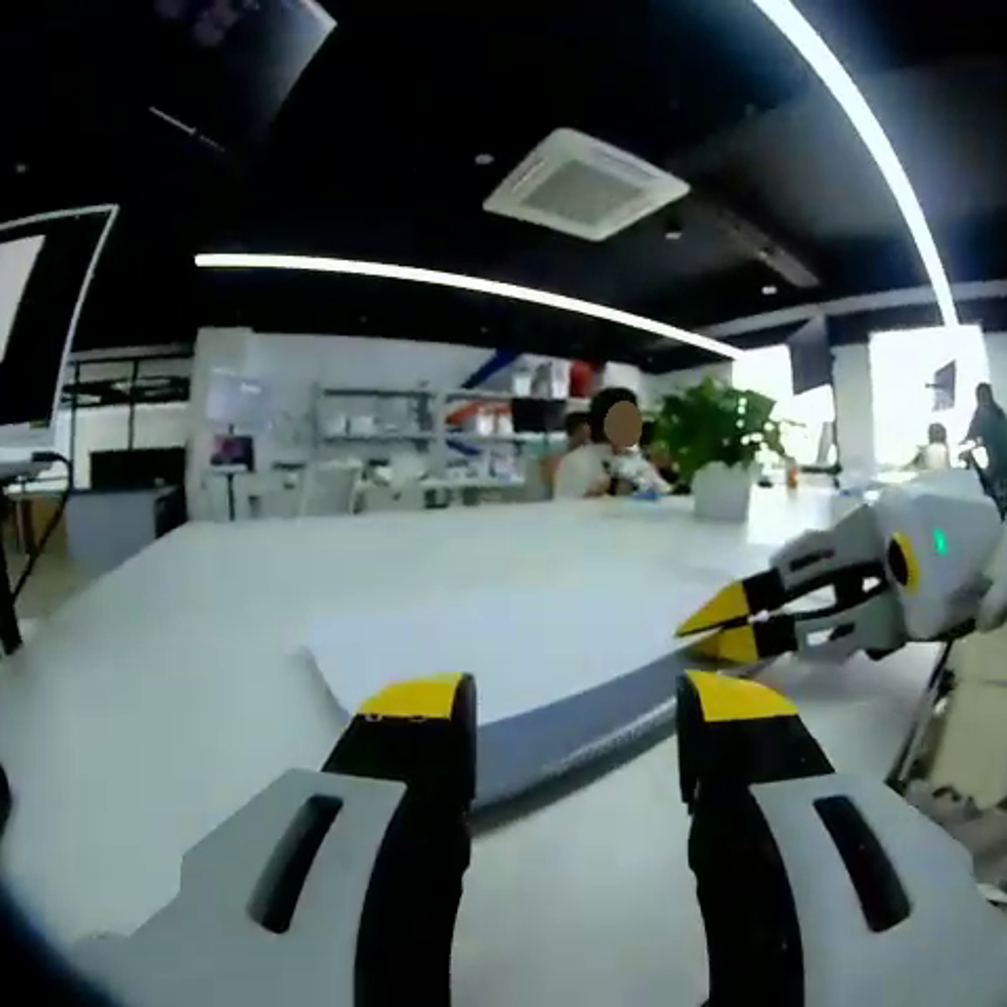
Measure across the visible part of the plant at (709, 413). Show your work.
Real size ~ 18.6 cm
Opposite edges: (701, 380), (721, 462)
Apparent size = sqrt((721 - 701)**2 + (462 - 380)**2) = 84 px
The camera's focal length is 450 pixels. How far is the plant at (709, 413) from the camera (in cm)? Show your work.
Depth = focal length * real size / apparent size = 450 * 18.6 / 84 = 99.6 cm
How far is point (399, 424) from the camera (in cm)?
518.4
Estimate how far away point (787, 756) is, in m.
0.068
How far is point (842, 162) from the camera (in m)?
1.930
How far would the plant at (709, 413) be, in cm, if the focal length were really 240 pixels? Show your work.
Depth = focal length * real size / apparent size = 240 * 18.6 / 84 = 53.1 cm
